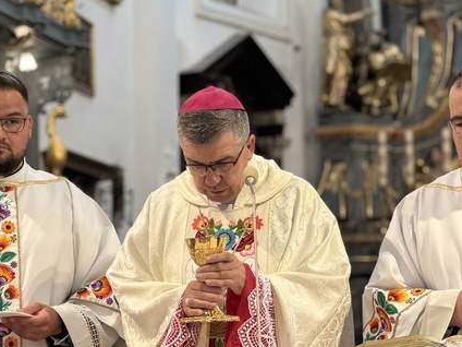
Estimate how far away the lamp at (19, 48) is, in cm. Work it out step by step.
Edges: (21, 24), (21, 72)
Actual span ≈ 34.0 cm
Apparent span = 72 - 24 = 48 px
Focal length ≈ 1260 px
Depth = focal length × actual span / apparent span = 1260 × 34.0 / 48 = 892.5 cm
